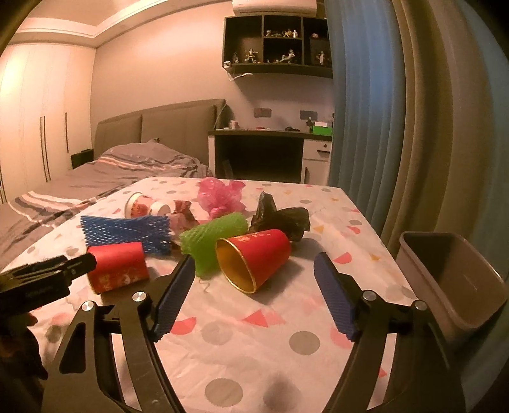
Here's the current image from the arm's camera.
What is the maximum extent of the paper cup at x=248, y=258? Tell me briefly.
Best guess, 9.5 centimetres.
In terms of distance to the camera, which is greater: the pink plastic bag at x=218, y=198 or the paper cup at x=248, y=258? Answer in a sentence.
The pink plastic bag is further.
